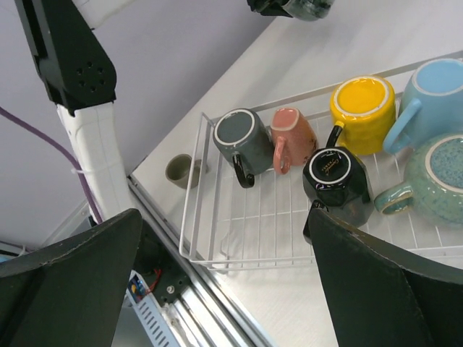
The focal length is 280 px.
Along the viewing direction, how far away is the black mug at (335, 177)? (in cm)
31.9 centimetres.
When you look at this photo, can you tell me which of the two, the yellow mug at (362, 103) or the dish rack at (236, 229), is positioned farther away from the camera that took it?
The dish rack.
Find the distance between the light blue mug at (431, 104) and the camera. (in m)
0.329 metres.
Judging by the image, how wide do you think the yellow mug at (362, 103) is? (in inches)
3.1 inches.
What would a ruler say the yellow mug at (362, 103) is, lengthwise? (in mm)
113 millimetres.
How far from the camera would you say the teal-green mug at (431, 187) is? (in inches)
11.7 inches.
